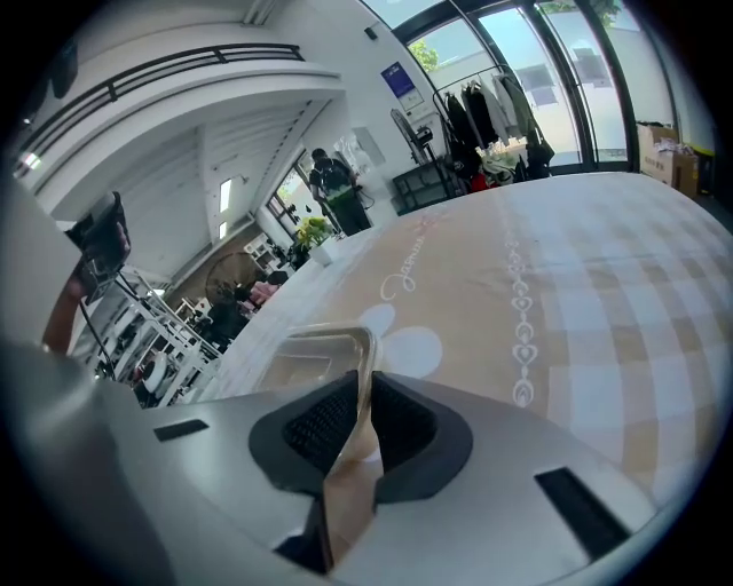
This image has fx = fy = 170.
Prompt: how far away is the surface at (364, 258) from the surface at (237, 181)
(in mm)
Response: Approx. 4556 mm

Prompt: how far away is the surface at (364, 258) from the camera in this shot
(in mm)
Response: Approx. 442 mm

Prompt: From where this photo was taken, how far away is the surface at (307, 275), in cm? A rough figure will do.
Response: Approx. 63 cm

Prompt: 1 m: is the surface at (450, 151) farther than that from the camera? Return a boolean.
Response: True

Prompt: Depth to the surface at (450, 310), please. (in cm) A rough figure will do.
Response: Approx. 19 cm

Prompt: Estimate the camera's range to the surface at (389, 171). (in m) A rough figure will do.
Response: Approx. 2.54 m

